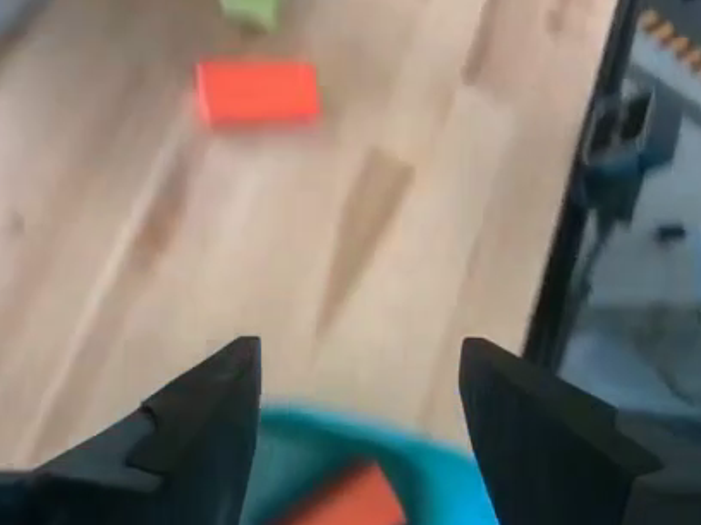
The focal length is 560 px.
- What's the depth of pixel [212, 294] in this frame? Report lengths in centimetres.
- About 28.1 centimeters.
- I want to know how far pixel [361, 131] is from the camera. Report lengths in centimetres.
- About 32.3 centimeters.
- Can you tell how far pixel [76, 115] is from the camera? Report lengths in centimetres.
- About 26.7 centimeters.
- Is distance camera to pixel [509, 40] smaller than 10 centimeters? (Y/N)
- N.
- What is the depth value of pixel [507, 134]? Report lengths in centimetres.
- About 36.0 centimeters.
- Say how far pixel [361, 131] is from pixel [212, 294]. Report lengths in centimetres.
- About 12.7 centimeters.
